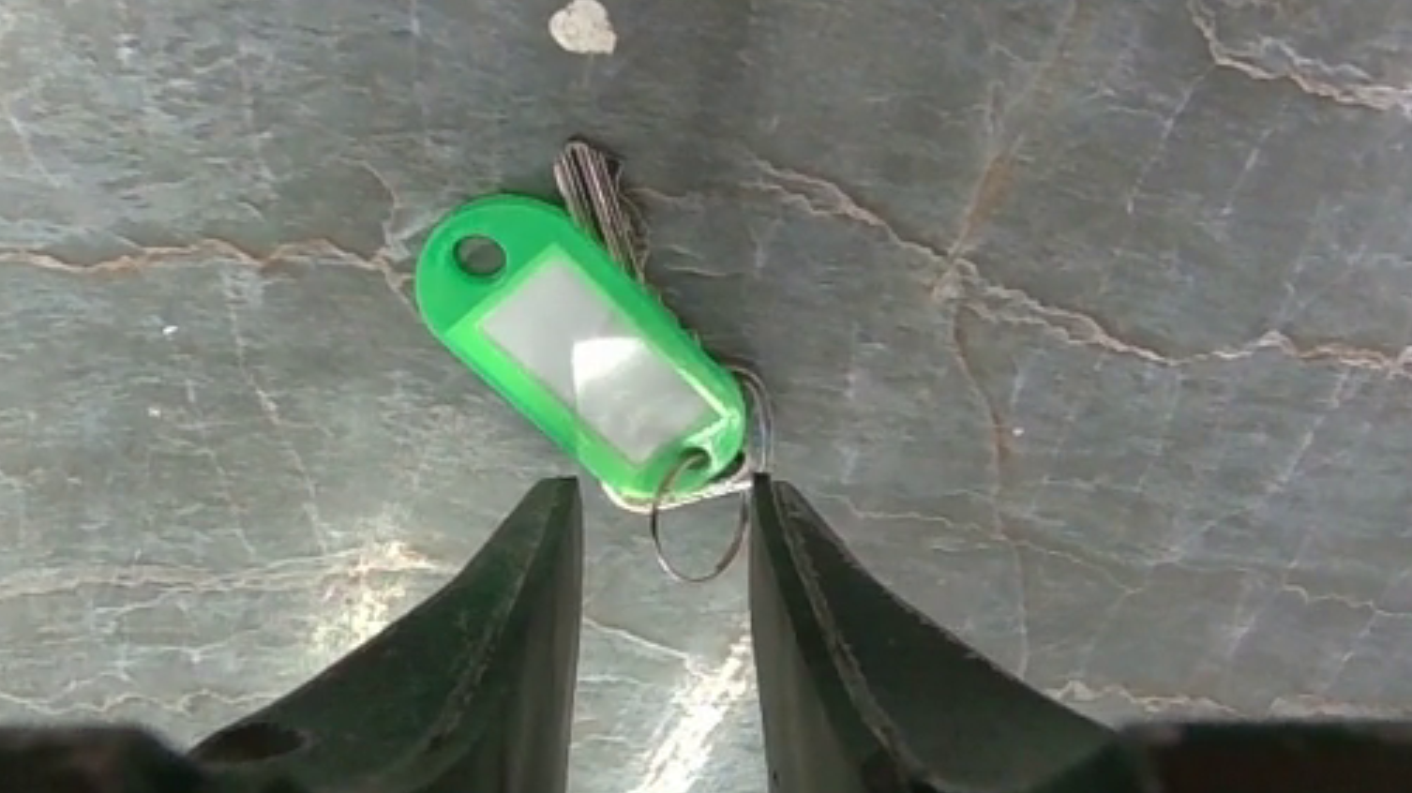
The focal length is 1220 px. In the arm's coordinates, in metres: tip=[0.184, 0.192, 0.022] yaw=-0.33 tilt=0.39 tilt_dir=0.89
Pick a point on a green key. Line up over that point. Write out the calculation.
Green key: at (541, 313)
Where the gripper would land: (655, 467)
Offset right in the picture ≈ -0.013 m
Offset up in the picture ≈ 0.023 m
Picture right, in the arm's axes = (cos(yaw), sin(yaw)) = (cos(-0.33), sin(-0.33)) = (0.946, -0.324)
Picture up, in the arm's axes = (-sin(yaw), cos(yaw)) = (0.324, 0.946)
Move = offset right * picture right + offset up * picture up = -0.013 * (0.946, -0.324) + 0.023 * (0.324, 0.946) = (-0.005, 0.026) m
Goal = tip + move = (0.184, 0.192) + (-0.005, 0.026) = (0.179, 0.218) m
Distance to move = sqrt((-0.005)^2 + 0.026^2) = 0.026 m
Lined up before moving (within 0.02 m)? 0.026 >= 0.02, so no
